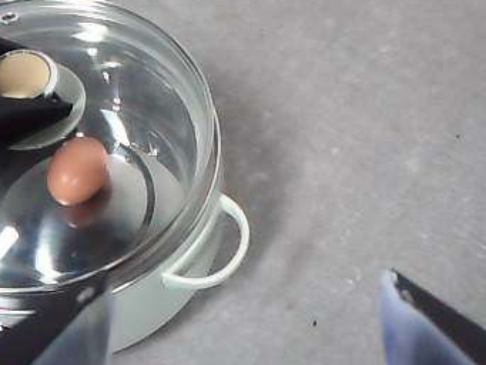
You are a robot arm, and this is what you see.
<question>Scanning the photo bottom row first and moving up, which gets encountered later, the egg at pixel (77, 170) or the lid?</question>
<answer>the lid</answer>
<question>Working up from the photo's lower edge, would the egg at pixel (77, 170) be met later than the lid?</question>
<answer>no</answer>
